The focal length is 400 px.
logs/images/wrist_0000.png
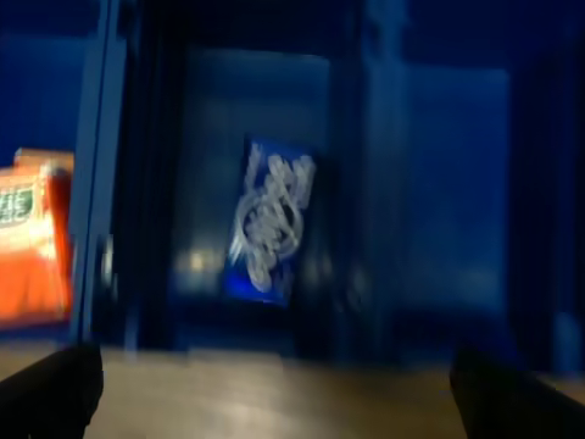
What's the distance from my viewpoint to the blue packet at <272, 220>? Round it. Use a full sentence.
In this image, the depth of the blue packet at <272, 220> is roughly 19 cm.

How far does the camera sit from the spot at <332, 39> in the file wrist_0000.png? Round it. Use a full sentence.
From the lens, the spot at <332, 39> in the file wrist_0000.png is about 21 cm away.

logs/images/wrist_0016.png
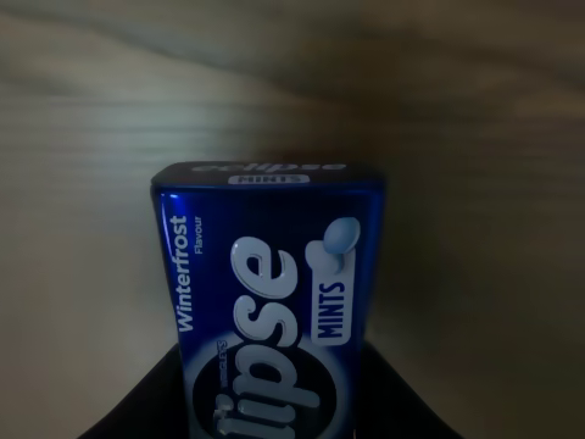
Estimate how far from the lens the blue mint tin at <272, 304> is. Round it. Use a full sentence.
Along the camera's viewing axis, the blue mint tin at <272, 304> is 6 cm out.

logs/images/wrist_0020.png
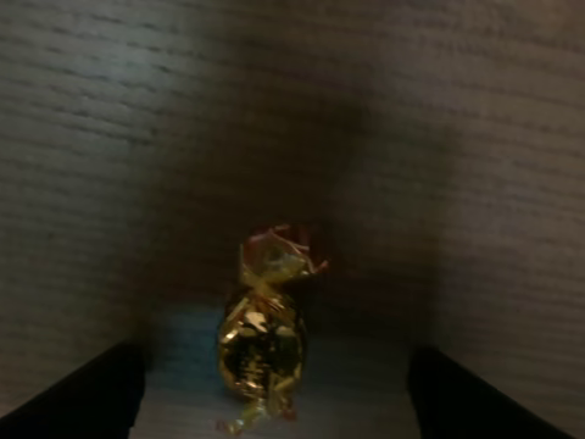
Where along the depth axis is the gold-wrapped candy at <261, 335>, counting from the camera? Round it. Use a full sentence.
In camera coordinates, the gold-wrapped candy at <261, 335> has a depth of 9 cm.

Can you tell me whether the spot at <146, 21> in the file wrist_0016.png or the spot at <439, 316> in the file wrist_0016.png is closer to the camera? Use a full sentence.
Weighing the spot at <146, 21> in the file wrist_0016.png against the spot at <439, 316> in the file wrist_0016.png for camera distance, the nearer is the spot at <146, 21> in the file wrist_0016.png.

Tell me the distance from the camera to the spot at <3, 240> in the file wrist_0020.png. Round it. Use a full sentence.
Looking through the camera, the spot at <3, 240> in the file wrist_0020.png is about 9 cm away.

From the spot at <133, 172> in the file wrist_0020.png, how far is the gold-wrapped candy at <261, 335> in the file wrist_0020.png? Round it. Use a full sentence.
The actual distance between the spot at <133, 172> in the file wrist_0020.png and the gold-wrapped candy at <261, 335> in the file wrist_0020.png is close to 5 cm.

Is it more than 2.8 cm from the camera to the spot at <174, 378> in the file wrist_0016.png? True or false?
true

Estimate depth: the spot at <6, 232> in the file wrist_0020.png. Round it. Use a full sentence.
The camera's distance to the spot at <6, 232> in the file wrist_0020.png comes out to 9 cm.

